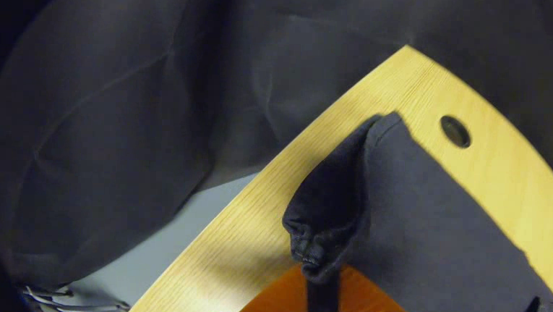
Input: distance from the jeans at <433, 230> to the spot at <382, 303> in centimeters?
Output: 13.4
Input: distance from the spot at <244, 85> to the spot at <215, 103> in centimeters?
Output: 9.2
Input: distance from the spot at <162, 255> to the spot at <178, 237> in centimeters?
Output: 15.2
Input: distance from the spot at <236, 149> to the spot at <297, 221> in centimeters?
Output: 65.5
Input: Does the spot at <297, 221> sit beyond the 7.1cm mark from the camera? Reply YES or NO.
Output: YES
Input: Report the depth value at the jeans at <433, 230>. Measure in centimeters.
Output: 17.0
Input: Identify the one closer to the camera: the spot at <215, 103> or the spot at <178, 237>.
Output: spot at <215, 103>
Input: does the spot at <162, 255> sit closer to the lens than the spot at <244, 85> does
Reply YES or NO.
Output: NO
